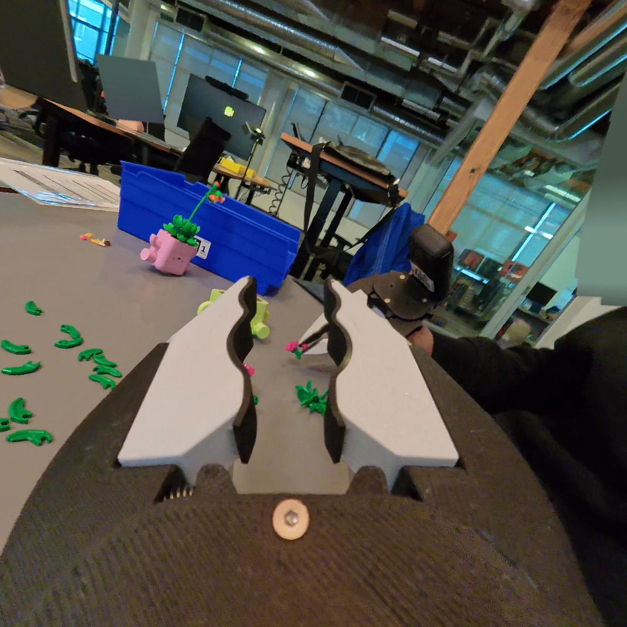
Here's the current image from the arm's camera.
From the lens, the spot at pixel column 228, row 611 is about 0.041 m away.
Relative to the camera, the spot at pixel column 22, row 89 sits at a depth of 0.336 m.
Along the viewing axis, the spot at pixel column 187, row 272 lies beyond the spot at pixel column 321, row 524 by 0.401 m.
Seen from the camera, the spot at pixel column 340, row 17 lies at a depth of 3.883 m.
